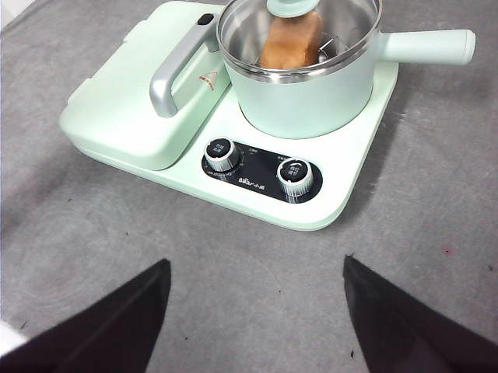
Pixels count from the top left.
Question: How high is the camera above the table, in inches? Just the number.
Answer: 13.7

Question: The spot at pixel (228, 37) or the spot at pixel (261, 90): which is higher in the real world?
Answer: spot at pixel (228, 37)

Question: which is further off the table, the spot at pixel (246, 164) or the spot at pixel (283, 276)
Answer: spot at pixel (246, 164)

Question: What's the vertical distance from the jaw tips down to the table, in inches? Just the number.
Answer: 9.1

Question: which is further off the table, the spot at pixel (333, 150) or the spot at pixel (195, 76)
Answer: spot at pixel (195, 76)

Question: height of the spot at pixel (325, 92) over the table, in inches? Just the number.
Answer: 4.5

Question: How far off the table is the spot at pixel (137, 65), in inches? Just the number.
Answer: 3.5

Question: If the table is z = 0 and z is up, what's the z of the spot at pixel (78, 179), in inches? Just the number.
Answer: 0.0

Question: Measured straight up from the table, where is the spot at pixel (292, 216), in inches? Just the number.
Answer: 2.1

